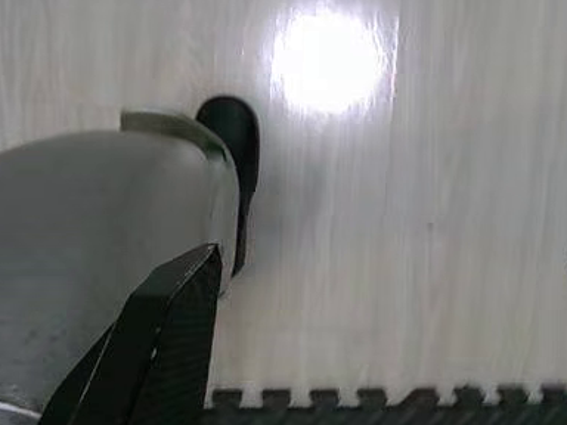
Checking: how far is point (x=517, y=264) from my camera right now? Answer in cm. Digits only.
64.9
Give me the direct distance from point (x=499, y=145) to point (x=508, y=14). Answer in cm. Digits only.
13.9
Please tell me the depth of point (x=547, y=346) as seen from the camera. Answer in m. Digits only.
0.661
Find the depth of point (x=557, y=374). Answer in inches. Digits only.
26.2
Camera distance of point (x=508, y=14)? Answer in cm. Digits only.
59.7
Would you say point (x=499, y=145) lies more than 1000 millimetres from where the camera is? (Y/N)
N
